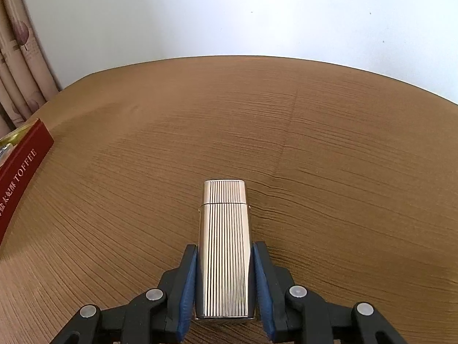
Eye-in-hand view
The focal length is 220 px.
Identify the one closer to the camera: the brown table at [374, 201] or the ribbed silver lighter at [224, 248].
the ribbed silver lighter
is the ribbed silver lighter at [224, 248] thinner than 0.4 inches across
no
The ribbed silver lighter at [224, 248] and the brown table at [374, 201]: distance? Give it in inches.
around 5.3 inches
